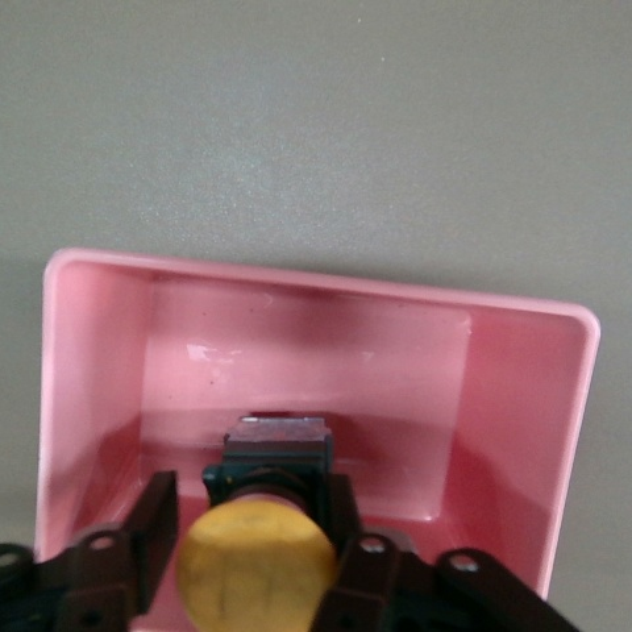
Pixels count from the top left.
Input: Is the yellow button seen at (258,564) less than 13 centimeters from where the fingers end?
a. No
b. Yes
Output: b
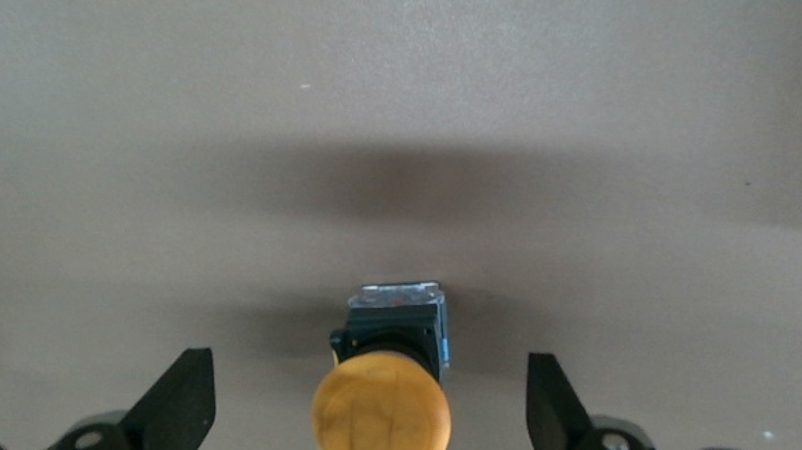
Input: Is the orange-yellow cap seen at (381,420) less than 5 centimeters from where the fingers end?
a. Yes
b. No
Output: a
